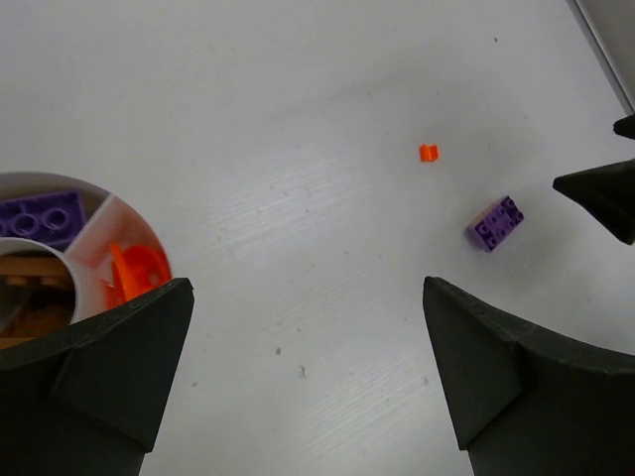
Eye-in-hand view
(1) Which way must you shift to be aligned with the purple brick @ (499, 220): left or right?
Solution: right
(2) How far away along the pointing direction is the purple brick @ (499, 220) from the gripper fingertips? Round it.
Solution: 19 cm
